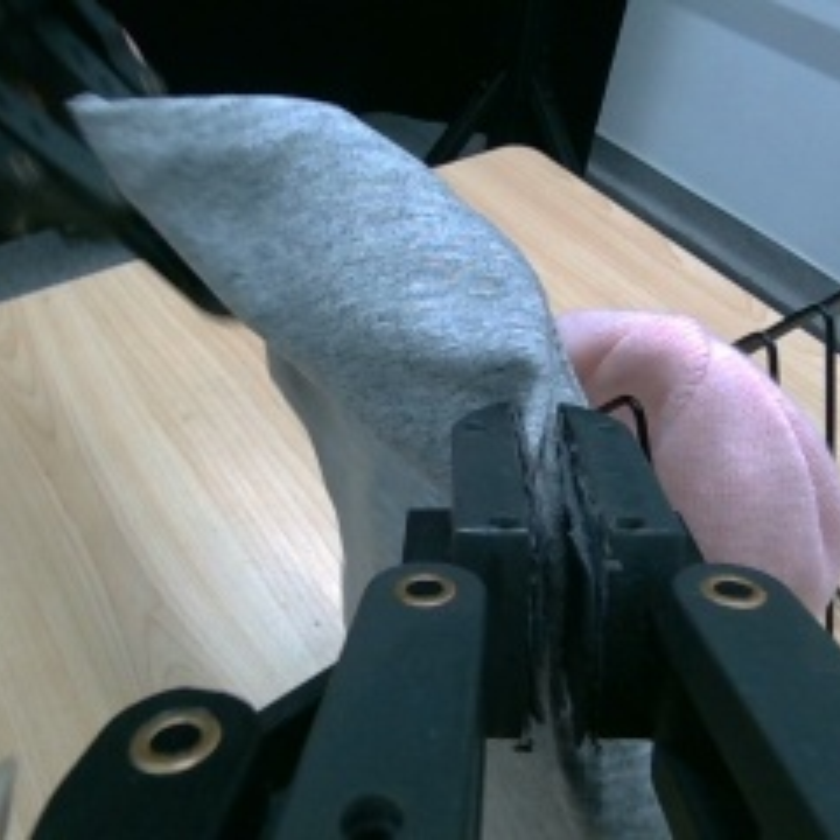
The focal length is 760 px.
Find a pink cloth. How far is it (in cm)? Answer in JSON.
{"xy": [708, 435], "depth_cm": 22.4}
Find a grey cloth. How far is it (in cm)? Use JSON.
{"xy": [344, 264], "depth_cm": 11.4}
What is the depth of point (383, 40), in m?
1.640
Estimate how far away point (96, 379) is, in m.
0.466
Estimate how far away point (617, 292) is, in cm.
56.6
